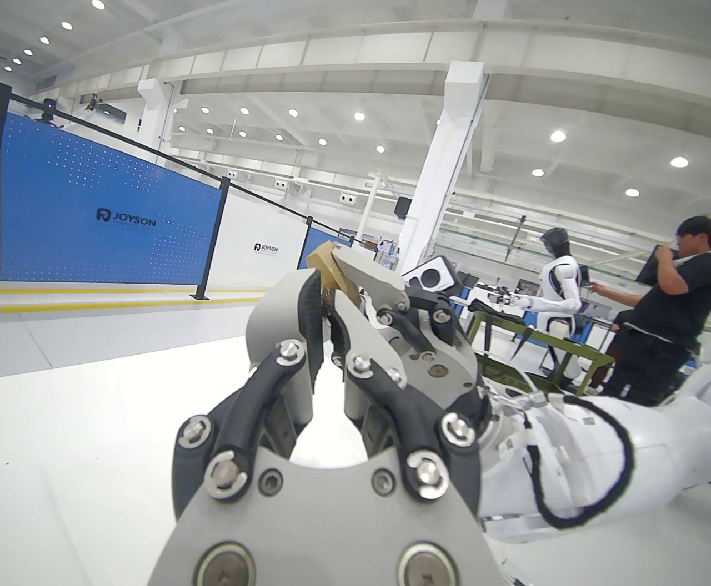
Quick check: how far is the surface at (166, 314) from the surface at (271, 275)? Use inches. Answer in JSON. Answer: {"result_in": 63.4}
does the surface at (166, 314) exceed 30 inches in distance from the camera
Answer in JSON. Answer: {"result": true}
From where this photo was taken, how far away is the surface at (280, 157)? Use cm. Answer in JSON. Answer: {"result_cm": 740.7}
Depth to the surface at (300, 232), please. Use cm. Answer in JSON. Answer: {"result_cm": 363.1}
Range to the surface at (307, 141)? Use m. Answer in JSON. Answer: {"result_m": 7.239}
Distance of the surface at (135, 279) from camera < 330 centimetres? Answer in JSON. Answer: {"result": true}
